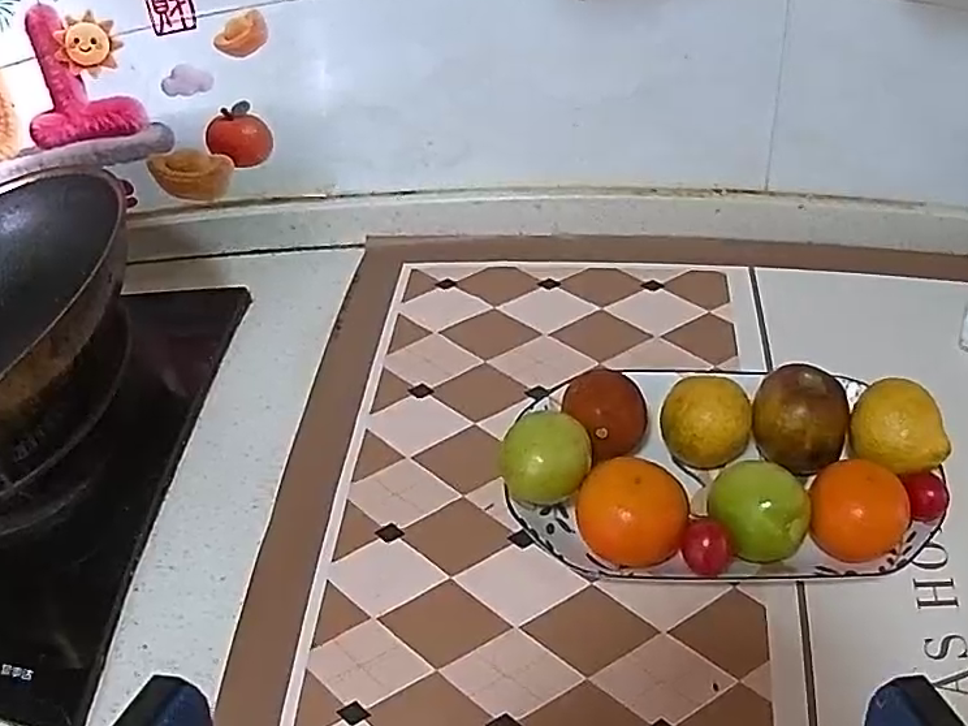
### Would pushing the lemon to the right, as seen from the camera, move it toward the dark red fruit at column 603, row 406?
a. no b. yes
a

### Suppose a robot labels objects in order along a horizontal pass, and the dark red fruit at column 603, row 406 gets a later label than the lemon. Did it start at the right or left?
a. left b. right
b

### Which side of the yellow citrus would you tap to send it toward the middle of the picture, right or left?
a. left b. right
b

